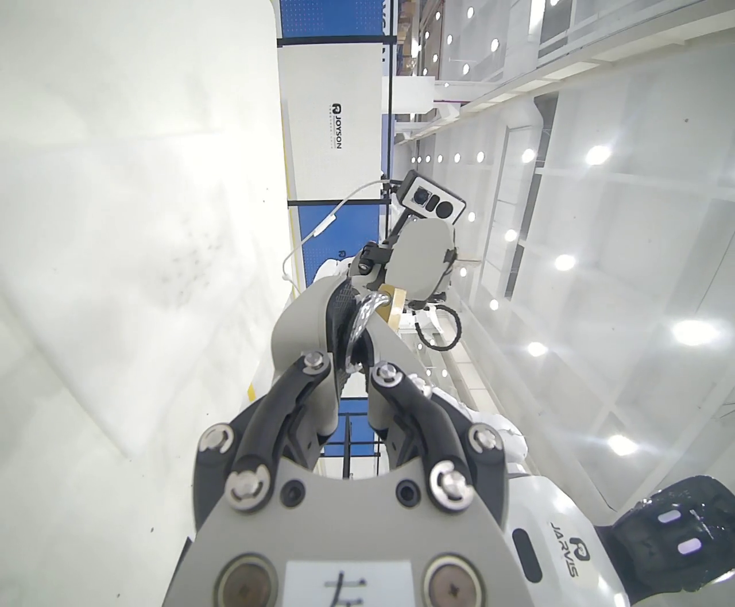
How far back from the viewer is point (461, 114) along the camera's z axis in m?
8.25

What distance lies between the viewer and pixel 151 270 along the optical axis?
0.21m

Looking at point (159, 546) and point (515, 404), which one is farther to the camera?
point (515, 404)

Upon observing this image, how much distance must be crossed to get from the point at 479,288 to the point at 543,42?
630.4 centimetres

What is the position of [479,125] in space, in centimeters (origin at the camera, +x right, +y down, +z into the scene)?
(381.2, -557.8, 831.6)

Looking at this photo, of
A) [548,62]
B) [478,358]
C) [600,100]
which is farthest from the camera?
[478,358]

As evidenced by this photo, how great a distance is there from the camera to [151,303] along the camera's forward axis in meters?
0.21

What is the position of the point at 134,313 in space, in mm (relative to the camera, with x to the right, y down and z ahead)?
(-162, 7, 194)

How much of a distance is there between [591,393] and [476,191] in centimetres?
651.8

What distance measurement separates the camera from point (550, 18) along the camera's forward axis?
5.04 m

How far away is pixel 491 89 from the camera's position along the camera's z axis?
7.42 m

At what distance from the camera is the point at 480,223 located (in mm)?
8819

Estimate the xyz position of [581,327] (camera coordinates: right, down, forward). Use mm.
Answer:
(4775, 490, 5638)

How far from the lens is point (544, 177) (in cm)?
630.9

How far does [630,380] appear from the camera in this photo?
4689mm

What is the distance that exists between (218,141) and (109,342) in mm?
249

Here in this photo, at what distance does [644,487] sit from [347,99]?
7283 mm

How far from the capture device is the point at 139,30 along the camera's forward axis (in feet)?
0.57

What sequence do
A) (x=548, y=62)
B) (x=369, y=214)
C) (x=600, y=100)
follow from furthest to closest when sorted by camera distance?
1. (x=548, y=62)
2. (x=600, y=100)
3. (x=369, y=214)

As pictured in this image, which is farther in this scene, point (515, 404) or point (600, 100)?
point (515, 404)

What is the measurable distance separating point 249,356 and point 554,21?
8562 millimetres

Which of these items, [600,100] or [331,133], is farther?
[600,100]

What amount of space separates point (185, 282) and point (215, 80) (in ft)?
0.75
